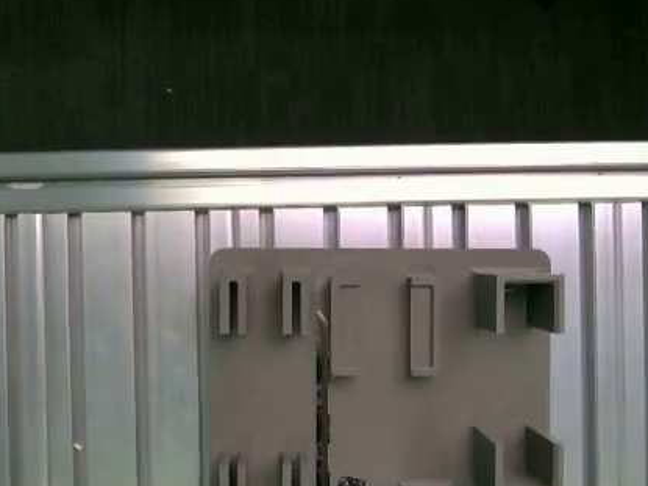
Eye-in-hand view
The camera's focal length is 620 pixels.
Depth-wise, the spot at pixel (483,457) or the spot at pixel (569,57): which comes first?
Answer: the spot at pixel (483,457)
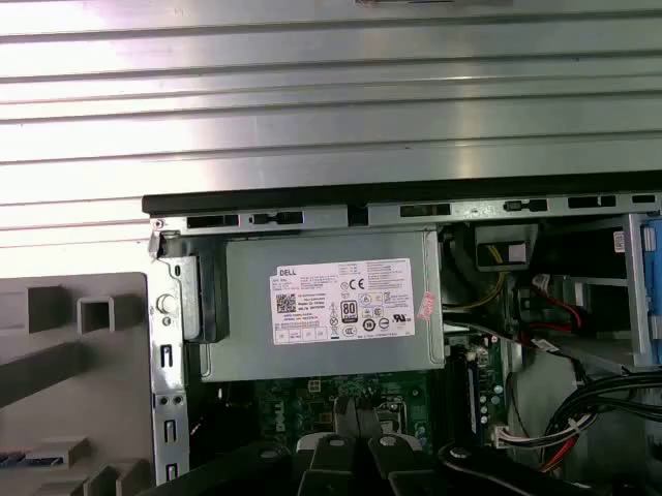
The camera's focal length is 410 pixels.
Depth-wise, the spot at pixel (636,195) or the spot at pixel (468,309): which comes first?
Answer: the spot at pixel (636,195)
